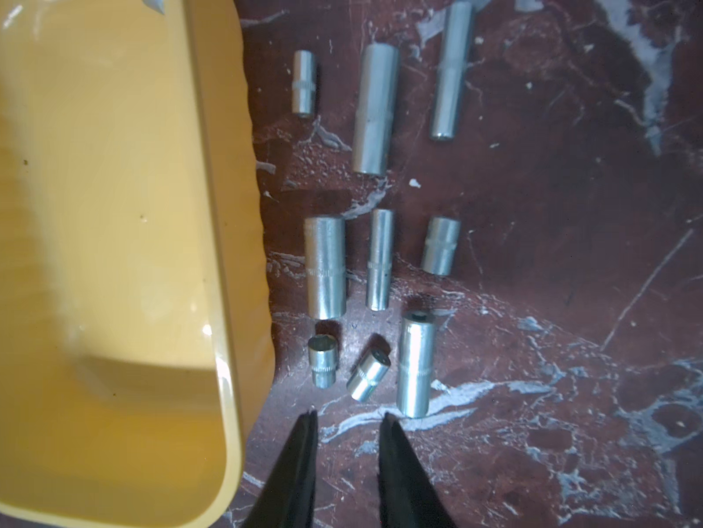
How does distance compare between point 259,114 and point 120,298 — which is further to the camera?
point 120,298

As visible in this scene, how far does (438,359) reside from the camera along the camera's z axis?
16.2cm

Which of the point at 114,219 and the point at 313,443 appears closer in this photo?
the point at 313,443

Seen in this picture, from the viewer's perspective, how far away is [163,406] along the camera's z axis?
0.600 ft

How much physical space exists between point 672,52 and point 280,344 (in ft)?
0.712

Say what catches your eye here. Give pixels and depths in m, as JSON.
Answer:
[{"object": "worktop", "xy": [569, 273], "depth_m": 0.143}]

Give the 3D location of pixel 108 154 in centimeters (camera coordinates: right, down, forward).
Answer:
(-13.3, -5.6, 15.9)

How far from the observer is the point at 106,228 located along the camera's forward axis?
0.168 m

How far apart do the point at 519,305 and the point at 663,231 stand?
66 millimetres

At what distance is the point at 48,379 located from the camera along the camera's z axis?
17.7cm

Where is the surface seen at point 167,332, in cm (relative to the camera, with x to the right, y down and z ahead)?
(-11.2, 3.9, 17.8)

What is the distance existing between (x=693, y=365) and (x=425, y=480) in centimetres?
16.3

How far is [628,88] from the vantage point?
0.125 m

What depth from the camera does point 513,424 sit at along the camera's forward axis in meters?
0.163

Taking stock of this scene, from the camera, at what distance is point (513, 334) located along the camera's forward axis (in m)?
0.153

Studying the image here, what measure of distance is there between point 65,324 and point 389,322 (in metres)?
0.204

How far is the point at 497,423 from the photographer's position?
0.539 ft

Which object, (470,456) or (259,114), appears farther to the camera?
(470,456)
